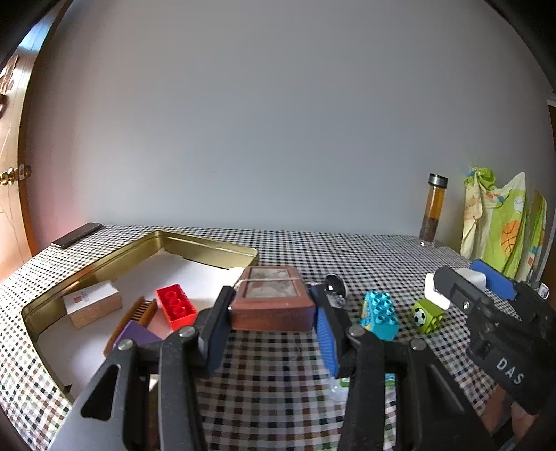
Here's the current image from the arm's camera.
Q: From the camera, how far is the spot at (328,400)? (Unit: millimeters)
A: 137 millimeters
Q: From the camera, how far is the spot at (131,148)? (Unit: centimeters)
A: 43.0 centimeters
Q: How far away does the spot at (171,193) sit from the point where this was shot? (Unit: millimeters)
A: 484 millimeters
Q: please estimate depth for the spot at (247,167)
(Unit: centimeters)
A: 47.7 centimeters
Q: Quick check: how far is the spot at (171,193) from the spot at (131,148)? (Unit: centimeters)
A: 17.6 centimeters
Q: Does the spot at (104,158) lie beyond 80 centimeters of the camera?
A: nope
